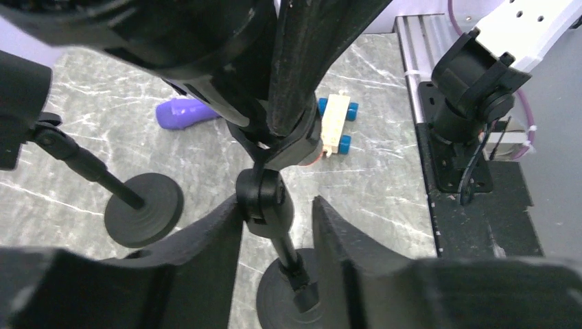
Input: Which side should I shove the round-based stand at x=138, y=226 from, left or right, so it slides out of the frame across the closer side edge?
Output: Right
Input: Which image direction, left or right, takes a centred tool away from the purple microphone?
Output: Right
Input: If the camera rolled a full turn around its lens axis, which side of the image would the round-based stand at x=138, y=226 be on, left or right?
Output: Left
